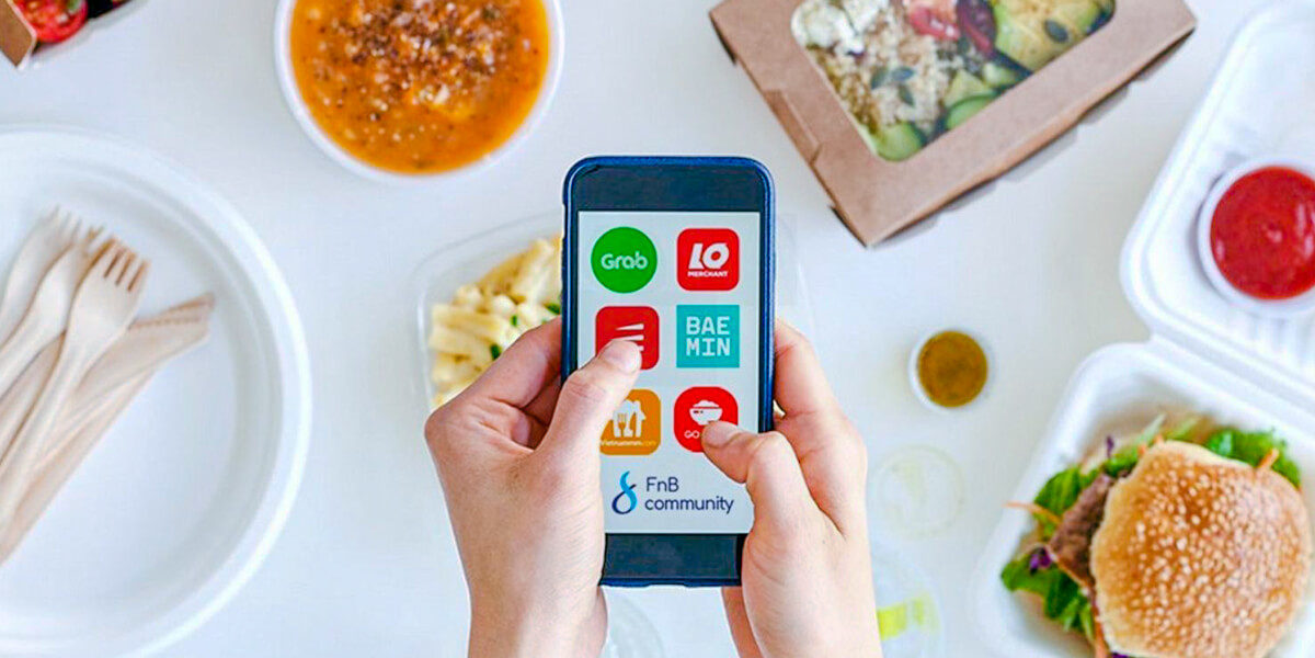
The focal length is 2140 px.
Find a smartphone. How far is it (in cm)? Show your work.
Pixel: (688, 342)
Edge pixels: (669, 160), (679, 583)
Span in the image = √((679 − 669)² + (583 − 160)²) = 423 px
True span ≈ 15.1 cm
Depth = focal length × true span / span in the image = 2140 × 15.1 / 423 = 76.4 cm
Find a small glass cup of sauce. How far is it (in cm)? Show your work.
Pixel: (949, 370)
Edge pixels: (918, 399), (980, 341)
Span in the image = √((980 − 918)² + (399 − 341)²) = 85 px
True span ≈ 3.7 cm
Depth = focal length × true span / span in the image = 2140 × 3.7 / 85 = 93.2 cm
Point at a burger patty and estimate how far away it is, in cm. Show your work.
Pixel: (1079, 532)
Edge pixels: (1067, 574), (1102, 473)
Span in the image = √((1102 − 1067)² + (574 − 473)²) = 107 px
True span ≈ 4.7 cm
Depth = focal length × true span / span in the image = 2140 × 4.7 / 107 = 94.0 cm
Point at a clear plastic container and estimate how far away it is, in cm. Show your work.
Pixel: (539, 226)
Edge pixels: (413, 282), (800, 270)
Span in the image = √((800 − 413)² + (282 − 270)²) = 387 px
True span ≈ 16.8 cm
Depth = focal length × true span / span in the image = 2140 × 16.8 / 387 = 92.9 cm
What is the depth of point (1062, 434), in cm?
91.6
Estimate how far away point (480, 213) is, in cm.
93.2
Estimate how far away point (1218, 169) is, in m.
0.943
